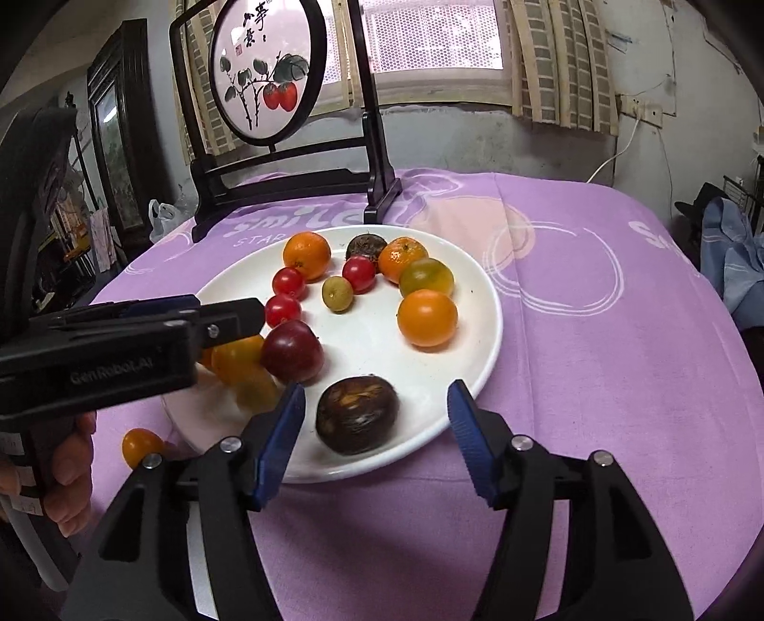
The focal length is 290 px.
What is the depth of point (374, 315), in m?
0.227
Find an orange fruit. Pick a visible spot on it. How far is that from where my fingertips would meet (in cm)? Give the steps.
Where the fingertips would meet: at (380, 393), depth ≈ 12.9 cm
Orange fruit: at (306, 251), depth ≈ 25.1 cm
Ahead = object depth - fingertip depth = 25.1 - 12.9 = 12.2 cm
Right of the fingertips ≈ -6.5 cm
Down from the fingertips ≈ -9.1 cm
Distance = √(ahead² + right² + down²) = √(12.2² + (-6.5)² + (-9.1)²) = 16.5 cm
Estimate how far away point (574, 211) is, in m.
0.298
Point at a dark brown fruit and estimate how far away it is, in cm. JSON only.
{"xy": [356, 412], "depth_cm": 13.1}
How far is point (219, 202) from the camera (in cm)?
46.8
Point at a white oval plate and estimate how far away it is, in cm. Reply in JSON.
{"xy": [362, 341], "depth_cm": 20.7}
